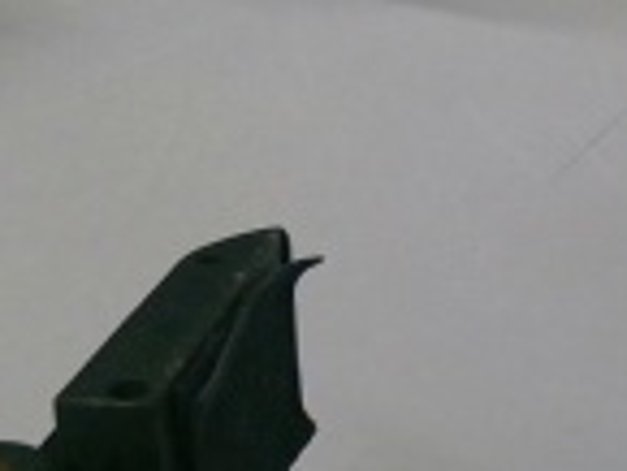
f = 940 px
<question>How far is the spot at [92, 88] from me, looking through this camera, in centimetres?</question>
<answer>34.8</answer>
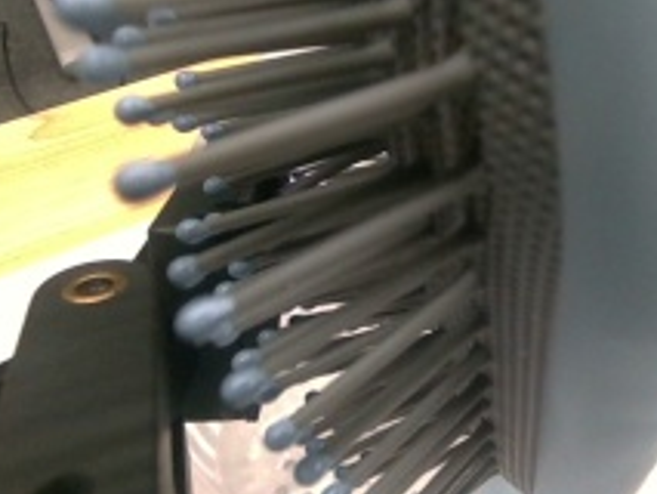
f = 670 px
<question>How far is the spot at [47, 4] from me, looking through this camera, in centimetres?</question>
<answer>131.8</answer>
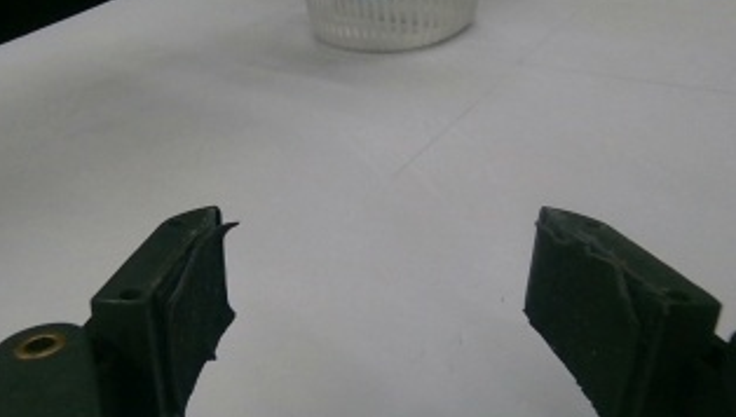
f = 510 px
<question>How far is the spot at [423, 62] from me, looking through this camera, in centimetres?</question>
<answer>33.5</answer>
